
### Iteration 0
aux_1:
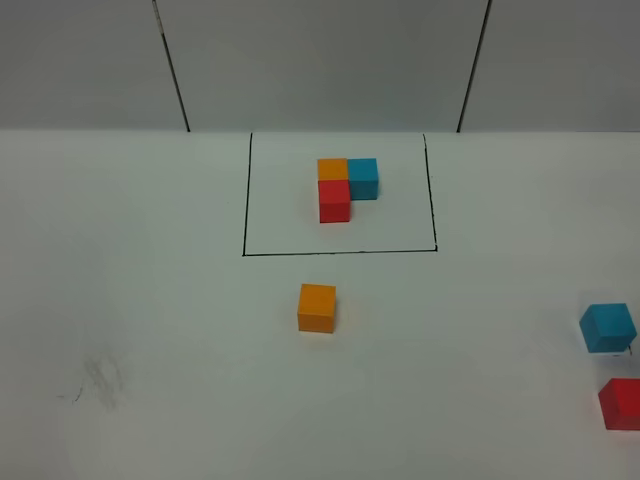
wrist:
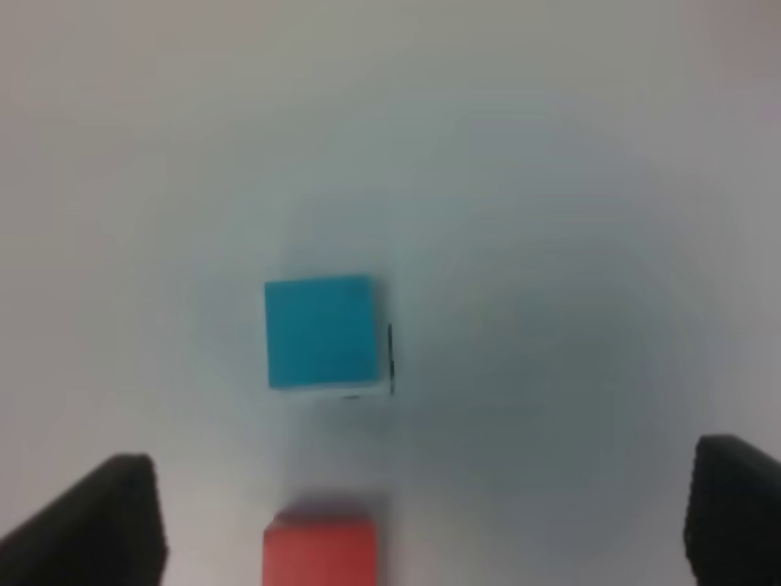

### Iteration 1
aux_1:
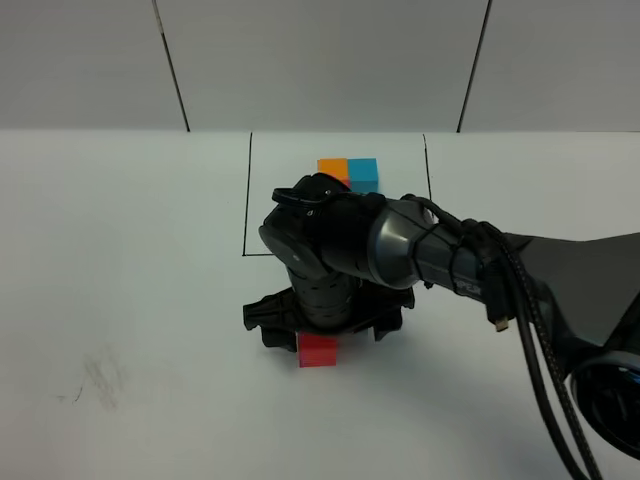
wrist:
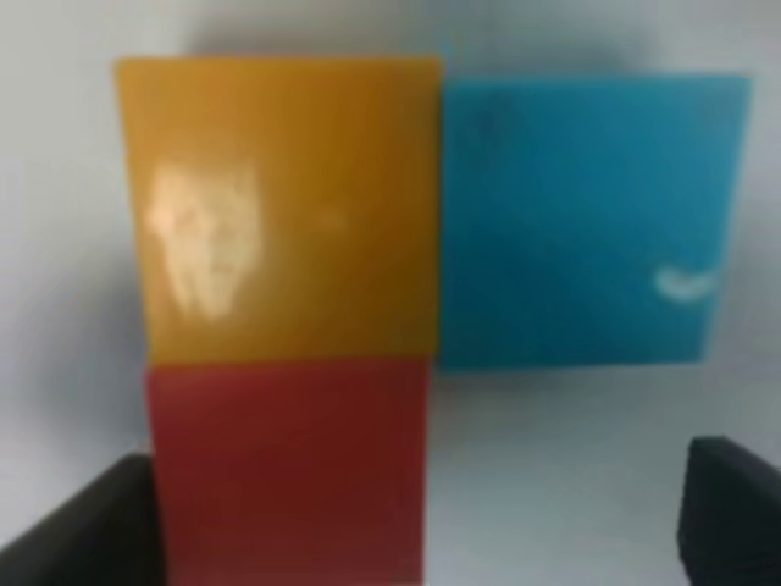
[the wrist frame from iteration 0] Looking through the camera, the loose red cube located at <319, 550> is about 26 centimeters away.
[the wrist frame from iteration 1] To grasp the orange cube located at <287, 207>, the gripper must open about 4 centimeters.
